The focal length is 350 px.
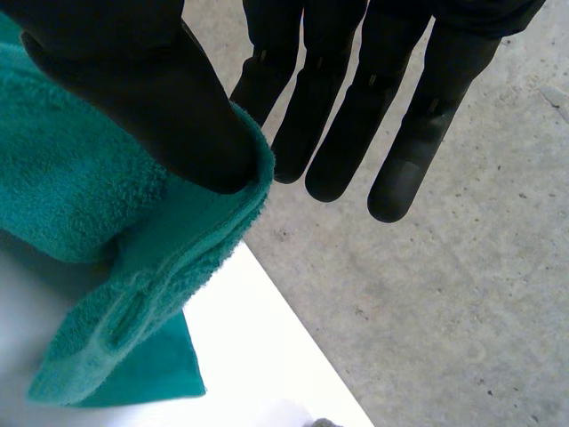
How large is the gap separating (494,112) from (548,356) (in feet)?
1.341

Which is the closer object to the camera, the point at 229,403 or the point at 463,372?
the point at 229,403

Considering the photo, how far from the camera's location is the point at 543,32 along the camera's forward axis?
54.6 cm

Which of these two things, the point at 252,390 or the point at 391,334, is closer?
the point at 252,390

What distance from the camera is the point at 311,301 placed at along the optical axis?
2.227 ft

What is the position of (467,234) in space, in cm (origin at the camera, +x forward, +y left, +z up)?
(59.3, -31.6, -4.0)

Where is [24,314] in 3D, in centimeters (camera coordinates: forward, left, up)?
(27.1, 20.1, -8.1)

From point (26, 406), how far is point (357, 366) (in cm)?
55.3

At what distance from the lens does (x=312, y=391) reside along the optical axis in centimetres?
54.9

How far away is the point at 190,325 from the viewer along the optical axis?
1.366ft

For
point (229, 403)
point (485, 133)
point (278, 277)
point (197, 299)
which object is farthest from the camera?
point (278, 277)

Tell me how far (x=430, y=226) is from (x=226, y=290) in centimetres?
36.5

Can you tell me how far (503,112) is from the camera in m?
0.568

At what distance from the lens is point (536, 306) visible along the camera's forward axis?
22.39 inches

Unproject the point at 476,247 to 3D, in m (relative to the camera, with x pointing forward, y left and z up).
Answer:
(0.590, -0.330, -0.063)

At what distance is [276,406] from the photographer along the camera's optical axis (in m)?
0.447

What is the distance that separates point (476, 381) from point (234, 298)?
0.446 m

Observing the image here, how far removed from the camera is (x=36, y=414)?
9.34 inches

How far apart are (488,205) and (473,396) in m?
0.333

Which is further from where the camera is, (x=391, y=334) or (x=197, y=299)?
(x=391, y=334)

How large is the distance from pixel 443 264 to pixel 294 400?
33.6 cm

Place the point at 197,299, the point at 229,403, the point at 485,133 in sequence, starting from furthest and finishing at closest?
the point at 485,133 → the point at 197,299 → the point at 229,403

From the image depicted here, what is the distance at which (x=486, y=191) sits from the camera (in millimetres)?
581
